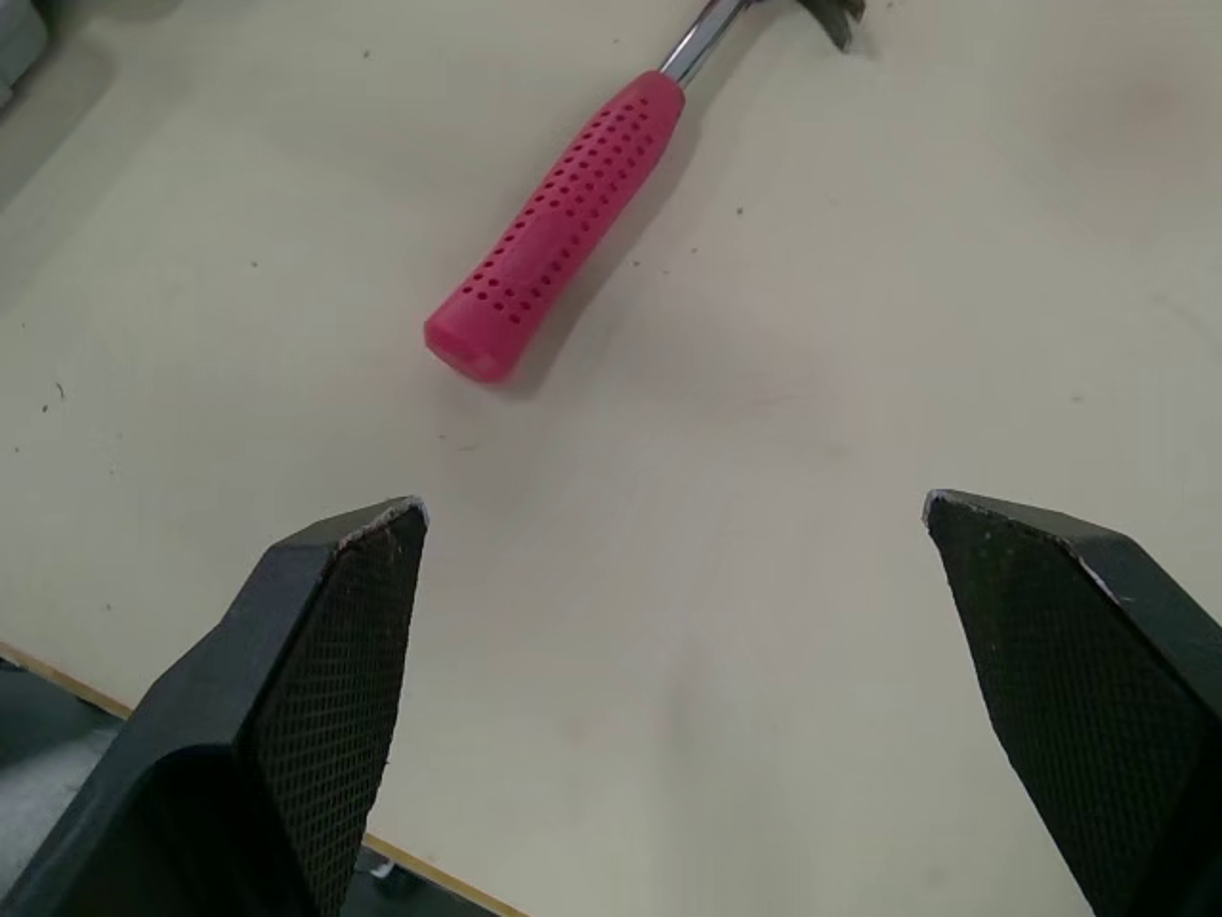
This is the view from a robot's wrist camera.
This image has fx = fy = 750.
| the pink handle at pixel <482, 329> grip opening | 2.0 cm |
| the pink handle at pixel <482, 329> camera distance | 17.9 cm |
